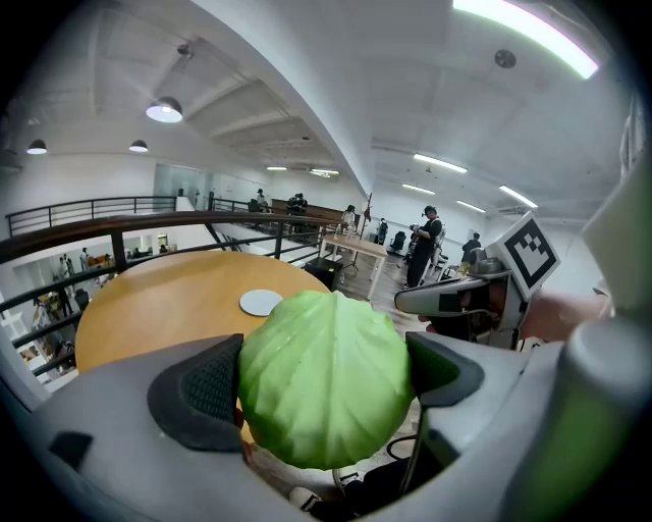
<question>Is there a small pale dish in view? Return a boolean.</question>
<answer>true</answer>
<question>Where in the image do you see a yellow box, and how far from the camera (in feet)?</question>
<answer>yellow box not visible</answer>
